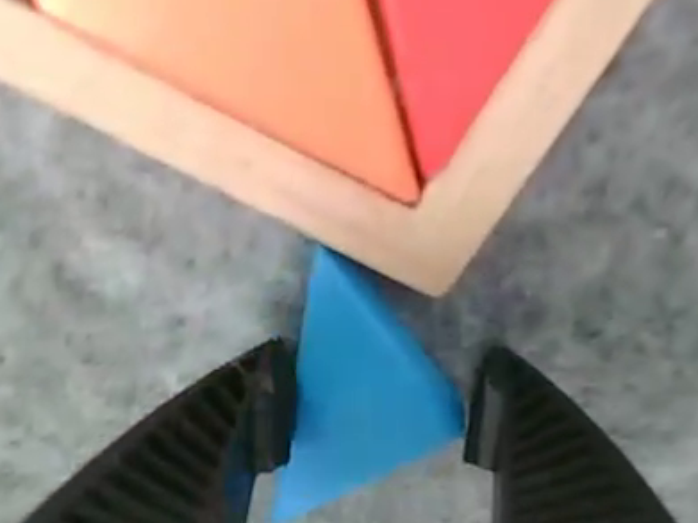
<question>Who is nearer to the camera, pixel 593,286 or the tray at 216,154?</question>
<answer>Going with the tray at 216,154.</answer>
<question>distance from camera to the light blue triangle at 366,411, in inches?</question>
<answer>I'd estimate 4.3 in.</answer>
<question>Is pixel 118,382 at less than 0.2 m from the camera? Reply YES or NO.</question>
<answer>YES</answer>
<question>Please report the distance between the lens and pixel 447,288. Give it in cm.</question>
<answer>Its depth is about 10.6 cm.</answer>
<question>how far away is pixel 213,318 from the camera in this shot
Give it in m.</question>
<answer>Pixel 213,318 sits about 0.117 m away.</answer>
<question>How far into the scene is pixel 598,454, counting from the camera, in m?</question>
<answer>I'd say 0.100 m.</answer>
